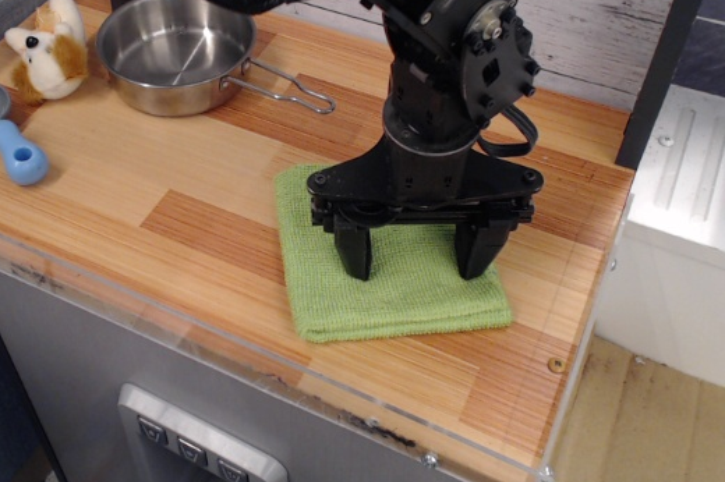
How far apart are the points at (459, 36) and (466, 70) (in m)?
0.013
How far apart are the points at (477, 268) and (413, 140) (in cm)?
10.5
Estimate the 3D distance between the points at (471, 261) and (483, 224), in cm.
3.7
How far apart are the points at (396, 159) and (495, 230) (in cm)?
6.3
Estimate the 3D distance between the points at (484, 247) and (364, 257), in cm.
5.5
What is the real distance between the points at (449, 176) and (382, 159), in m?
0.040
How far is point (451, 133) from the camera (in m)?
0.327
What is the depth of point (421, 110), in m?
0.324
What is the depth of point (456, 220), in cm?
39.1
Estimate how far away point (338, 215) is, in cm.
38.5
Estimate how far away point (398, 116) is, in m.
0.341
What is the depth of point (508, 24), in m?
0.284
